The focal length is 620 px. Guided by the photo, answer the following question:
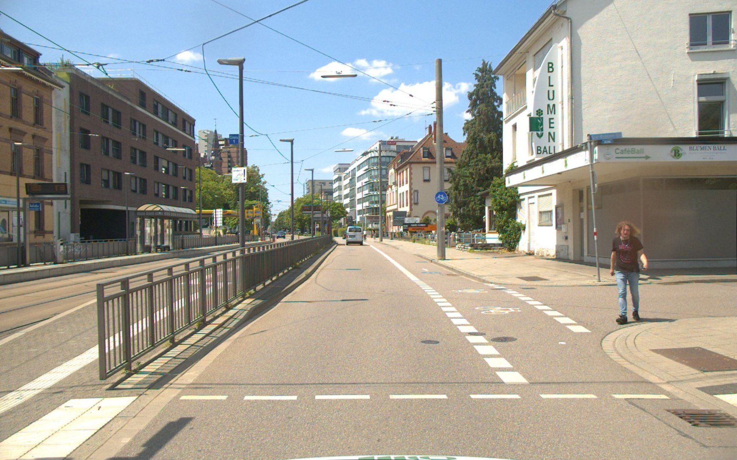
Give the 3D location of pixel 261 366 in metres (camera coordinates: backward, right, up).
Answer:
(-6.82, -1.24, -1.47)

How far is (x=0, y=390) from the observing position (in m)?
5.99

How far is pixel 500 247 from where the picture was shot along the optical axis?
36.0m

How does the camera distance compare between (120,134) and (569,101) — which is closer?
(569,101)

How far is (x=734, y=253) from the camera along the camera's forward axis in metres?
19.1

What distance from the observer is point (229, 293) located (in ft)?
35.2

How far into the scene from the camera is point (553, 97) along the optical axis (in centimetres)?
2575

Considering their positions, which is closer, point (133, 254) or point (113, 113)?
point (133, 254)

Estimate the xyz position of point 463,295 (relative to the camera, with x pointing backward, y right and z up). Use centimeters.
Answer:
(-1363, 195, -145)

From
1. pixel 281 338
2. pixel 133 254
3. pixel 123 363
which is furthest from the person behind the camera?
pixel 133 254

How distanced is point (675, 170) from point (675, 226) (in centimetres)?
164

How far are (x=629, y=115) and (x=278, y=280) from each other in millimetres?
16204

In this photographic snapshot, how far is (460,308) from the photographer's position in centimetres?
1160

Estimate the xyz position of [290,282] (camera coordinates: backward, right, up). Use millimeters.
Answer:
(-16205, -2186, -1404)

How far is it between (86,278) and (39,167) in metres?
28.6

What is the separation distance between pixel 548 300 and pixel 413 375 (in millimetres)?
6508

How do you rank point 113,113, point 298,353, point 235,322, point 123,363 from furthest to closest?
point 113,113
point 235,322
point 298,353
point 123,363

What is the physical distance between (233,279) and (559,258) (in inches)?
723

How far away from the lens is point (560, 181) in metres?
25.1

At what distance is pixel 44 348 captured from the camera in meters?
7.80

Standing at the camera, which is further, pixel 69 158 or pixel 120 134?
pixel 120 134

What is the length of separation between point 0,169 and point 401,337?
4107cm

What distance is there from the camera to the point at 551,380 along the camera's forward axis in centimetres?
637
